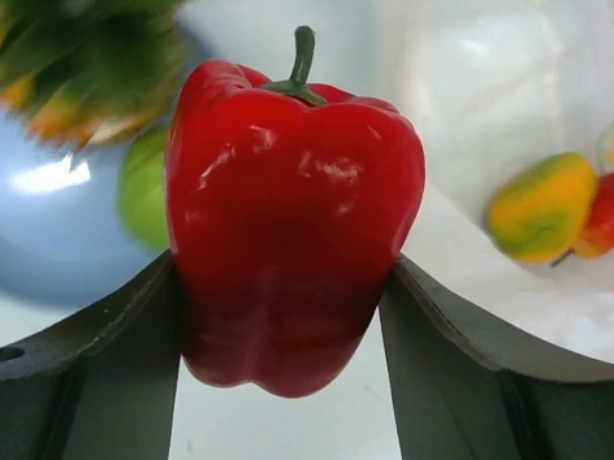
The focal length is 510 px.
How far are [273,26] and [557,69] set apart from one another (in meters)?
0.271

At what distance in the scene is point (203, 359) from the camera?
0.475 ft

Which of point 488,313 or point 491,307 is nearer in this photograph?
point 488,313

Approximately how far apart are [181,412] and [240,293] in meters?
0.257

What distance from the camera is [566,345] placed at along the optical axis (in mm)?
470

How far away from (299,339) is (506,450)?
8.2cm

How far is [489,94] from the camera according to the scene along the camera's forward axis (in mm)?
430

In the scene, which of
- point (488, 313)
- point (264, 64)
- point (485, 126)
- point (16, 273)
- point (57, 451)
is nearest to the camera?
point (57, 451)

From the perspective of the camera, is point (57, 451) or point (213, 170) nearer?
point (57, 451)

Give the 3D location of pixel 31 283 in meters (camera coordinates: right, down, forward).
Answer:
(-0.164, 0.032, 0.297)

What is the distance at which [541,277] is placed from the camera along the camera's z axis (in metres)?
0.460

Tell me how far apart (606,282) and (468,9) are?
0.285 meters

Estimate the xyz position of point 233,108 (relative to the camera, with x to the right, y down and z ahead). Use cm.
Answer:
(-1.7, -2.7, 11.1)

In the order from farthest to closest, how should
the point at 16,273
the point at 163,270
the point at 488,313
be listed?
the point at 16,273
the point at 163,270
the point at 488,313

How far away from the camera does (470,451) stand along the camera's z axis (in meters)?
0.076

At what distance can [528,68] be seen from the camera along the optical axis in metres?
0.448

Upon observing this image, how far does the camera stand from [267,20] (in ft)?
1.172

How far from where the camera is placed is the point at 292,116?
11.2 centimetres

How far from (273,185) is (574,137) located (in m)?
0.444

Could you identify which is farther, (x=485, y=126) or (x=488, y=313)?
(x=485, y=126)

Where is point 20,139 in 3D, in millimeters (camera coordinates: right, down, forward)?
(-173, -55, 297)

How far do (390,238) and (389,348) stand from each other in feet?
0.096

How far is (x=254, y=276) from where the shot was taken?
0.410ft
